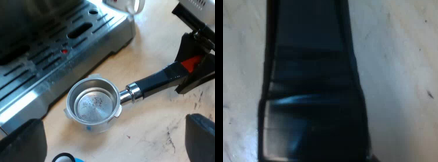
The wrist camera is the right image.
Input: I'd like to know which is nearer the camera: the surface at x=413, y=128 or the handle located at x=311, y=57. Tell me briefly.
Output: the handle located at x=311, y=57
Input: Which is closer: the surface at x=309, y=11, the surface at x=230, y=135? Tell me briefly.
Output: Looks like the surface at x=309, y=11.
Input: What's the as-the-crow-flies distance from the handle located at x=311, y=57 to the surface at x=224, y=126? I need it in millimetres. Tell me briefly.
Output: I get 96 millimeters.
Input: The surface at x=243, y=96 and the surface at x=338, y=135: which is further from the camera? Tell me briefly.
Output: That would be the surface at x=243, y=96.
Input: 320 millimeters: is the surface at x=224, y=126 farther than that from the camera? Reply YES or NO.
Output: NO
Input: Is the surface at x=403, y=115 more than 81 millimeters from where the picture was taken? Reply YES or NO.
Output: YES
